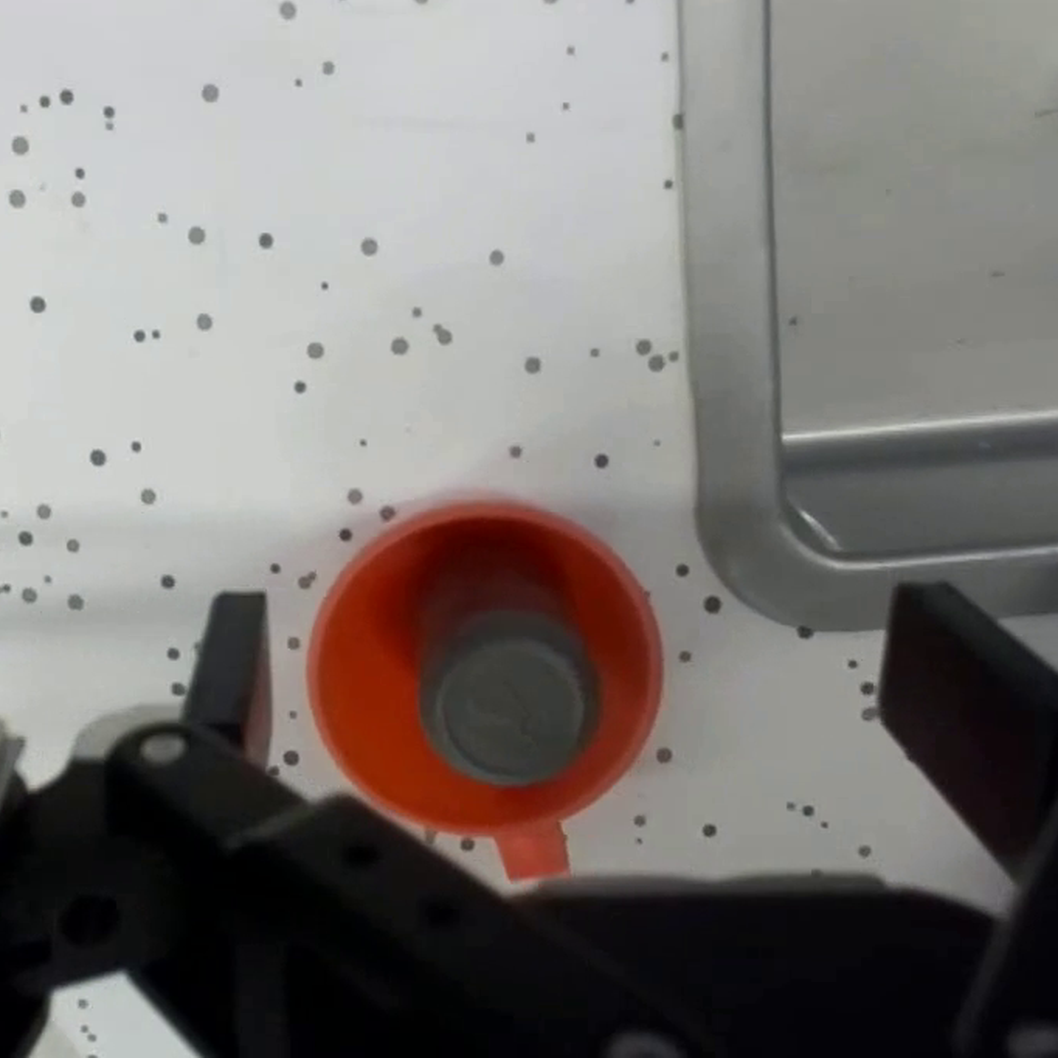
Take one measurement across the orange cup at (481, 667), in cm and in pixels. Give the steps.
Real size ≈ 5.8 cm
Endpoints: (341, 574), (631, 767)
Size in the image = √((631 − 341)² + (767 − 574)²) = 348 px
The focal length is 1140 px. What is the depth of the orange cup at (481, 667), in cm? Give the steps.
Depth = focal length × real size / size in the image = 1140 × 5.8 / 348 = 19.0 cm
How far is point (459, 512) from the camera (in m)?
0.184
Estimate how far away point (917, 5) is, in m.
0.258
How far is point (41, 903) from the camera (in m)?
0.111
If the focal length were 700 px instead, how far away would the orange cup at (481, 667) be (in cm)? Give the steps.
Depth = focal length × real size / size in the image = 700 × 5.8 / 348 = 11.7 cm
